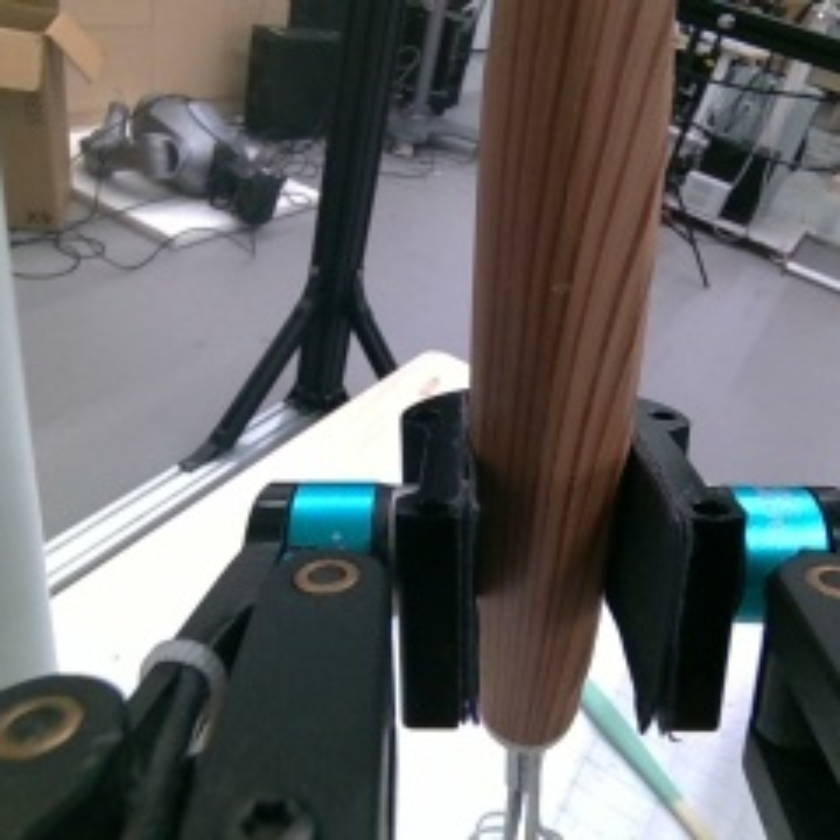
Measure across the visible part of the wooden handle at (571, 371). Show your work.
Real size ≈ 1.9 cm
Edge pixels: (472, 364), (636, 377)
Size in pixels = √((636 - 472)² + (377 - 364)²) = 165 px
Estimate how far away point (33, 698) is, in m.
0.056
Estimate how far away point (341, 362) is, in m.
1.656
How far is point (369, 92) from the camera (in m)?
1.339
